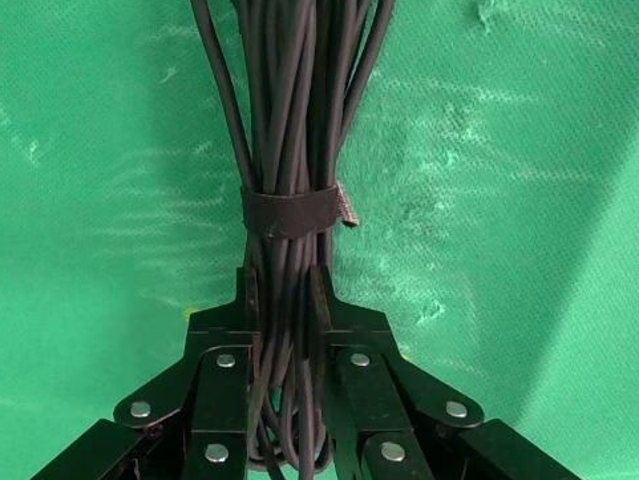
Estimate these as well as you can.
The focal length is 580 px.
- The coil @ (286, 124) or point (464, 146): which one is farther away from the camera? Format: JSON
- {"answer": "point (464, 146)"}
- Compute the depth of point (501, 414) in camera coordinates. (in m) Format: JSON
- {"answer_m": 0.206}
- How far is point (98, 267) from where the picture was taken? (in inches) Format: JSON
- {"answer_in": 7.1}
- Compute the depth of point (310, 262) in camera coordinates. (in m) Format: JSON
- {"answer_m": 0.152}
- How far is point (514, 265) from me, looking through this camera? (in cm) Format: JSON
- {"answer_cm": 19.0}
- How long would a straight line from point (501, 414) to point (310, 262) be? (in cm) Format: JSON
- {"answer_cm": 10.1}
